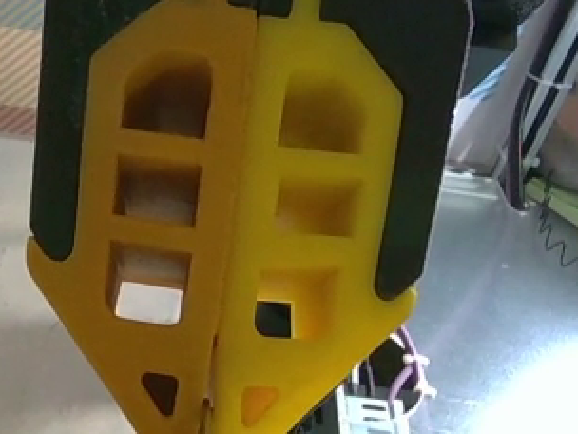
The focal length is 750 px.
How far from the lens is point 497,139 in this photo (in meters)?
0.815

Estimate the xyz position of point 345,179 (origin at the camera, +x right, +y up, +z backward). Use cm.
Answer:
(0.7, 0.5, -9.6)

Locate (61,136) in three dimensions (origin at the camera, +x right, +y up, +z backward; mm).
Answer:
(-28, 10, -90)

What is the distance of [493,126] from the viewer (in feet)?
2.655

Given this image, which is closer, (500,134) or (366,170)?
(366,170)

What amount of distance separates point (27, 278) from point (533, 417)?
0.395 metres

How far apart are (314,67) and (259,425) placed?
0.047 metres

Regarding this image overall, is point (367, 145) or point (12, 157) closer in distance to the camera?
point (367, 145)

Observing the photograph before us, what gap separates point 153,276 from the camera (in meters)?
0.099

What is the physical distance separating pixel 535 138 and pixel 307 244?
744 millimetres

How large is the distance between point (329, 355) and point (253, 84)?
0.036 m

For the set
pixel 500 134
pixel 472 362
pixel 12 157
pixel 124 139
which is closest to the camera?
pixel 124 139

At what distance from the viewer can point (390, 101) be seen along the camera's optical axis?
95mm

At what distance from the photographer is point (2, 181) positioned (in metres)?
0.646

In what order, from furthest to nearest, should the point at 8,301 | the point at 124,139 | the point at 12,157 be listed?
the point at 12,157, the point at 8,301, the point at 124,139

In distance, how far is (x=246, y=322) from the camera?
9.6 cm

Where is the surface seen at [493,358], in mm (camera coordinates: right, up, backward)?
(160, -112, -615)

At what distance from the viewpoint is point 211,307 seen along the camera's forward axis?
0.311 ft

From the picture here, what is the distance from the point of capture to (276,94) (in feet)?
0.308

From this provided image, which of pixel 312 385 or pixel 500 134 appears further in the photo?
pixel 500 134

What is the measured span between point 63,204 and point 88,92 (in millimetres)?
14

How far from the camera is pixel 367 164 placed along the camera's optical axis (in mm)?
96
